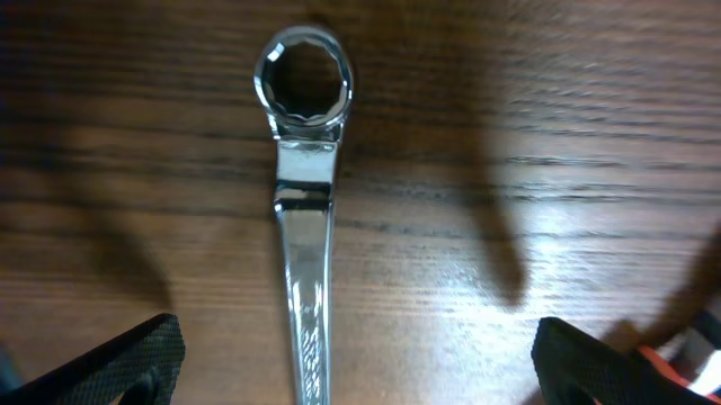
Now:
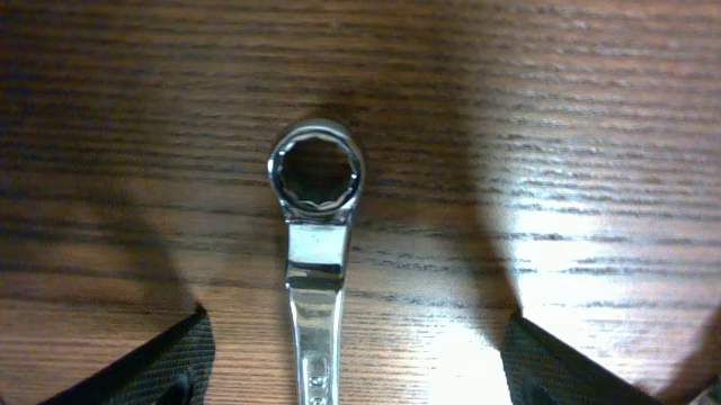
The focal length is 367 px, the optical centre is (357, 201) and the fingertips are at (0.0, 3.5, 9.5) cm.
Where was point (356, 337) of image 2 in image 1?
[348, 271]
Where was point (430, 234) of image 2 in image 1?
[423, 159]
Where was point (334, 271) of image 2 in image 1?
[323, 190]
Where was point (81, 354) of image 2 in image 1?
[74, 290]
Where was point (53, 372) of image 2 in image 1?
[46, 310]
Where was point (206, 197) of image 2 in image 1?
[193, 119]
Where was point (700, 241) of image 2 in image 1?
[694, 166]
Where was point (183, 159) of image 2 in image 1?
[167, 76]
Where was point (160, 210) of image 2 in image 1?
[147, 133]
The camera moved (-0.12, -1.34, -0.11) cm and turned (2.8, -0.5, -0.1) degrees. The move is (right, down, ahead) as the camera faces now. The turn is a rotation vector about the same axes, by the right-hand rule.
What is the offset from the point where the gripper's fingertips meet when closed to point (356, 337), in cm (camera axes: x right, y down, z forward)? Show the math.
In image 1: (348, 271)
Lens distortion: small
Without the rotation = (348, 271) rotated by (-2.8, 0.5, 0.1) degrees = (351, 290)
Shift in y = 290 - 337 = -47 px
Pixels from centre = 290 - 201 = 89 px
Depth = (focal length * move down - pixels from centre * move ahead) / shift = (367 * (-1.34) - 89 * (-0.11)) / (-47) = (-491.78 - (-9.79)) / (-47) = -481.99 / (-47) = 10.3 cm
Right of the camera = (x - centre x) * depth / focal length = (356 - 357) * 10.3 / 367 = 0.0 cm
Down from the camera = (y - centre y) * depth / focal length = (337 - 201) * 10.3 / 367 = 3.8 cm
Offset = (right, down, depth) - fingertips = (0.0, 3.8, 10.3) - (0.0, 3.5, 9.5) = (0.0, 0.3, 0.8) cm
Is that point where the fingertips would close? maybe
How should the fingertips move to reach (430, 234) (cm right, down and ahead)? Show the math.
In image 1: (423, 159)
Lens distortion: small
Without the rotation = (423, 159) rotated by (-2.8, 0.5, 0.1) degrees = (426, 177)
Shift in y = 177 - 234 = -57 px
Pixels from centre = 177 - 201 = -24 px
Depth = (focal length * move down - pixels from centre * move ahead) / shift = (367 * (-1.34) - (-24) * (-0.11)) / (-57) = (-491.78 - 2.64) / (-57) = -494.42 / (-57) = 8.7 cm
Right of the camera = (x - centre x) * depth / focal length = (430 - 357) * 8.7 / 367 = 1.7 cm
Down from the camera = (y - centre y) * depth / focal length = (234 - 201) * 8.7 / 367 = 0.8 cm
Offset = (right, down, depth) - fingertips = (1.7, 0.8, 8.7) - (0.0, 3.5, 9.5) = (1.7, -2.7, -0.8) cm
Is that point where the fingertips would close? no
